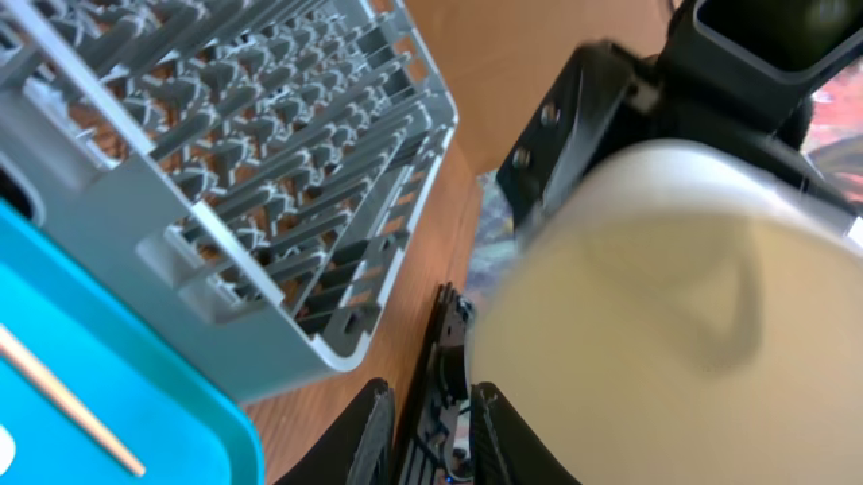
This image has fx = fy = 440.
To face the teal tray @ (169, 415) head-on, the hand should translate 0.159 m left and 0.137 m down.
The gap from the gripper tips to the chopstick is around 0.227 m.
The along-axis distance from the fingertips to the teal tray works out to 0.118 m.
